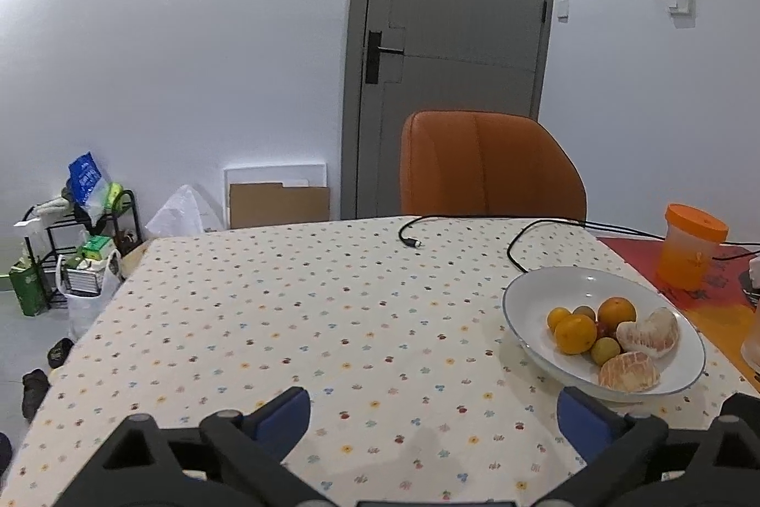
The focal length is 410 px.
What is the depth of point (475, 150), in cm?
79.8
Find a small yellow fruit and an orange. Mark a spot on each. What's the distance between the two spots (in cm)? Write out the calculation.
Small yellow fruit: pixel (557, 312), depth ≈ 38.7 cm
Orange: pixel (576, 333), depth ≈ 35.3 cm
Gap in the image plane ≈ 1.9 cm
Depth gap = 38.7 − 35.3 = 3.4 cm
Total distance = √(gap in the image plane² + depth gap²) = √(1.9² + 3.4²) = 3.9 cm
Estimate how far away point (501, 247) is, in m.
0.575
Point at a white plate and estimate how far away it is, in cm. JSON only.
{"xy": [539, 290], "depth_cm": 42.1}
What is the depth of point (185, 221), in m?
1.410
